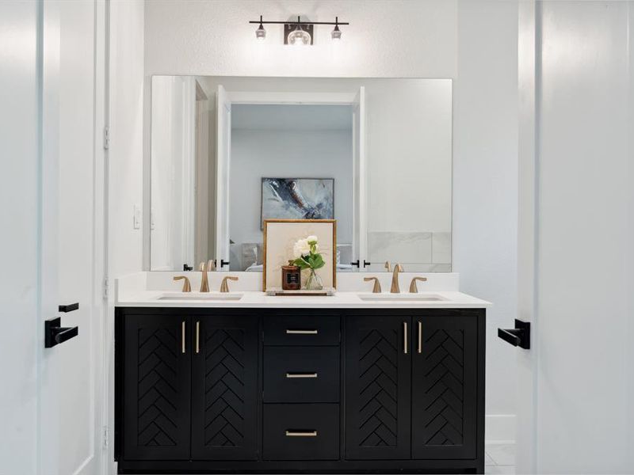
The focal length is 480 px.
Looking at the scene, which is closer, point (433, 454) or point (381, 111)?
point (433, 454)

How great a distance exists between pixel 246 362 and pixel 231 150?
120 centimetres

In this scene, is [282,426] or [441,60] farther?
[441,60]

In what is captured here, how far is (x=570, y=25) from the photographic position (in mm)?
987

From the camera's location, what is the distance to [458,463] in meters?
2.30

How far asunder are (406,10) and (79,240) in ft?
7.07

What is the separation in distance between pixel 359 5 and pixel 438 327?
1.86m

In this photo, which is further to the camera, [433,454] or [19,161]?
[433,454]

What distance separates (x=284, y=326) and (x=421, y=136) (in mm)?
1353

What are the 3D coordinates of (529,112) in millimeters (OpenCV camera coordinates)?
(503, -297, 1155)

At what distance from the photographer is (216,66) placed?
275 centimetres

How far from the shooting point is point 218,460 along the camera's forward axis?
2234mm

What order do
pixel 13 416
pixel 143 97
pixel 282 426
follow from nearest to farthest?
pixel 13 416 < pixel 282 426 < pixel 143 97

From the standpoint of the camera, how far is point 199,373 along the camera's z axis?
2.24 m

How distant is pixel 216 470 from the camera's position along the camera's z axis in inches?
89.9

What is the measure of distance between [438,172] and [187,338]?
5.41 feet

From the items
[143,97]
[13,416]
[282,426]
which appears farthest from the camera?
[143,97]

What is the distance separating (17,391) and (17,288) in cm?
21

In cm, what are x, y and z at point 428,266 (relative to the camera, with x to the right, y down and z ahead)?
(64, 17, 277)

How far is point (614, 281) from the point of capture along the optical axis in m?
0.83

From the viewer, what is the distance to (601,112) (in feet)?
2.86

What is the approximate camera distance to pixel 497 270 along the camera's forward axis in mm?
2829

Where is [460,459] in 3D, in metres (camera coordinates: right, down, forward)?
(0.68, 1.05, 2.30)
